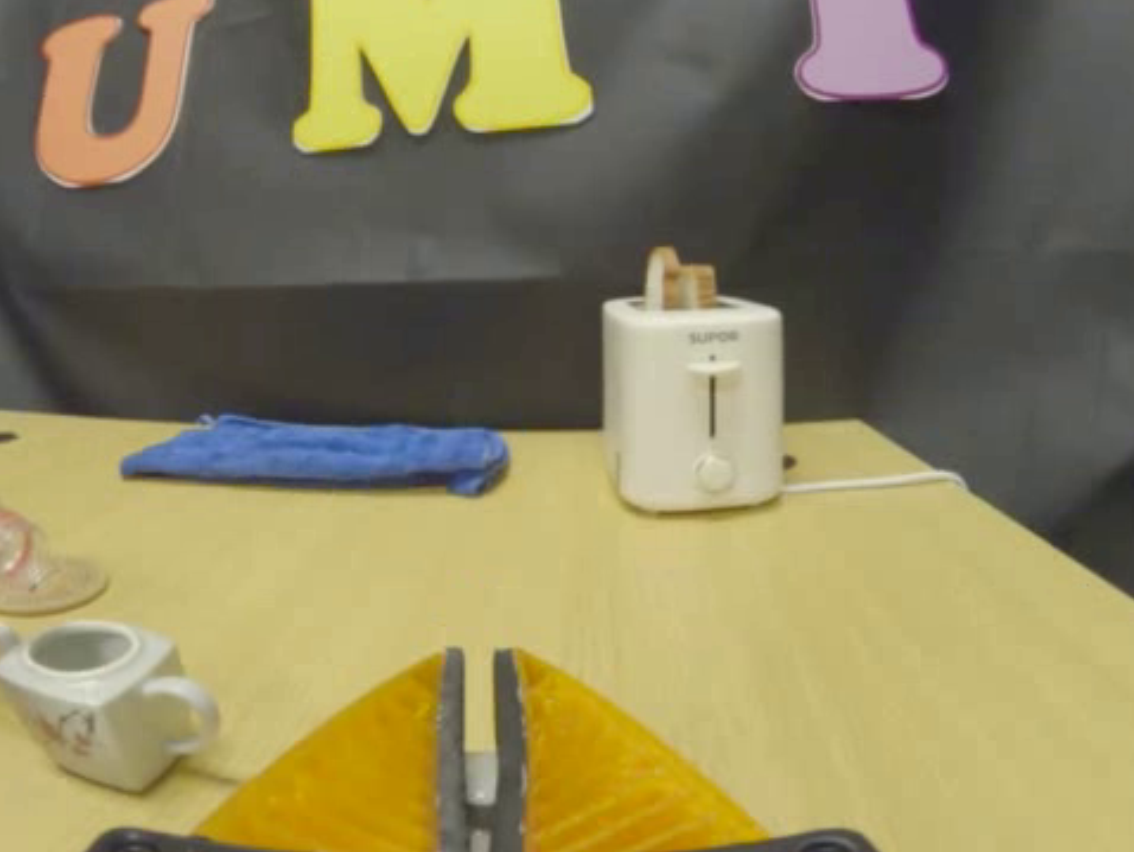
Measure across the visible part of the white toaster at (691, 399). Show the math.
Real size ≈ 13.2 cm
Opposite edges: (603, 399), (781, 399)
Size in pixels = 781 - 603 = 178 px
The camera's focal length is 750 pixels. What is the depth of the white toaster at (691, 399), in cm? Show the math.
Distance = focal length × real size / size in pixels = 750 × 13.2 / 178 = 55.6 cm
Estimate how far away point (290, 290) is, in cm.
84.2
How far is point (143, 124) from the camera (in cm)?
92.1
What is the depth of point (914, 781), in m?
0.193
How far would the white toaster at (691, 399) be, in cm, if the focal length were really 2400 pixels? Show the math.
Distance = focal length × real size / size in pixels = 2400 × 13.2 / 178 = 178.0 cm
